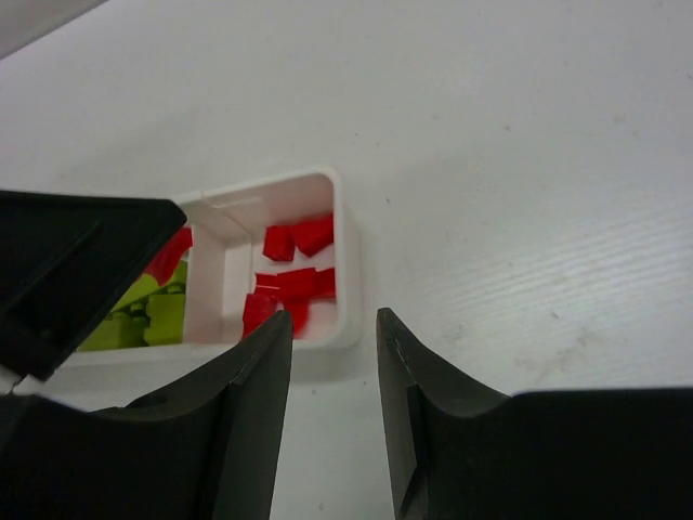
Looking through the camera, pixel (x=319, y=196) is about 256 mm away.
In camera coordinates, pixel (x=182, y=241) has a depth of 212 mm.
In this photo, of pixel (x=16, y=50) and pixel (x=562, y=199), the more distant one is pixel (x=16, y=50).
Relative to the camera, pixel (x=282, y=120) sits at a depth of 334 mm.
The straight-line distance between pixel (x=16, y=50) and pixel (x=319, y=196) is 513 mm.
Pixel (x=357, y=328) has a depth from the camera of 246 mm.
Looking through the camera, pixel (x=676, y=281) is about 216 mm away.
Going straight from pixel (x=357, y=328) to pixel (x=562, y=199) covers 140 mm.
